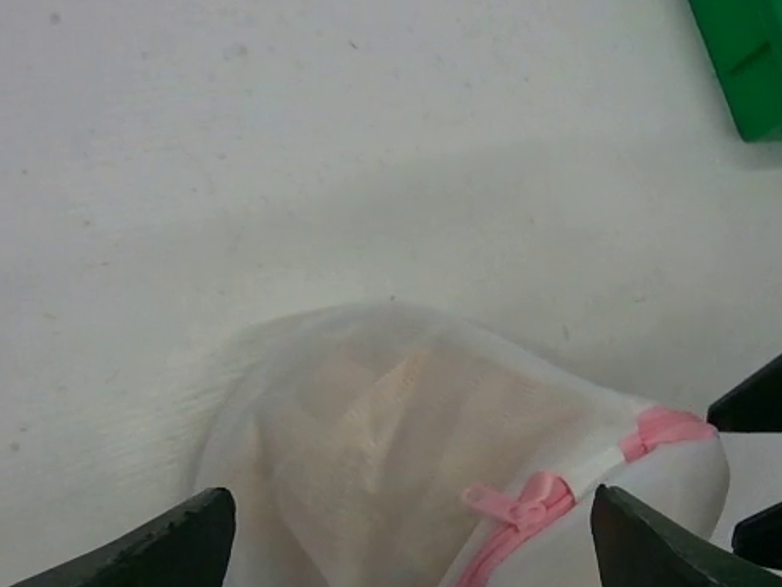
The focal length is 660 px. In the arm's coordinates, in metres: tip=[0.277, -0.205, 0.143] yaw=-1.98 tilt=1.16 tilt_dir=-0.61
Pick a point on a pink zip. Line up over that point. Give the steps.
Pink zip: pixel (545, 498)
Going straight down, the gripper lands at: (333, 514)
Offset right in the image ≈ 0.049 m
Offset up in the image ≈ 0.004 m
Image right, in the arm's axes = (cos(yaw), sin(yaw)) = (cos(-1.98), sin(-1.98)) = (-0.398, -0.917)
Image up, in the arm's axes = (-sin(yaw), cos(yaw)) = (0.917, -0.398)
Move = offset right × image right + offset up × image up = 0.049 × (-0.398, -0.917) + 0.004 × (0.917, -0.398) = (-0.016, -0.047) m
Goal = tip + move = (0.277, -0.205) + (-0.016, -0.047) = (0.261, -0.252) m
Distance to move = √((-0.016)² + (-0.047)²) = 0.050 m
Already lined up (within 0.02 m)? 0.050 ≥ 0.02, so no
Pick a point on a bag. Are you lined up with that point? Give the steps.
Bag: pixel (415, 464)
Going straight down, the gripper lands at: (333, 514)
Offset right in the image ≈ 0.022 m
Offset up in the image ≈ 0.016 m
Image right, in the arm's axes = (cos(yaw), sin(yaw)) = (cos(-1.98), sin(-1.98)) = (-0.398, -0.917)
Image up, in the arm's axes = (-sin(yaw), cos(yaw)) = (0.917, -0.398)
Move = offset right × image right + offset up × image up = 0.022 × (-0.398, -0.917) + 0.016 × (0.917, -0.398) = (0.006, -0.027) m
Goal = tip + move = (0.277, -0.205) + (0.006, -0.027) = (0.283, -0.232) m
Distance to move = √(0.006² + (-0.027)²) = 0.028 m
Lined up (within 0.02 m)? 0.028 ≥ 0.02, so no
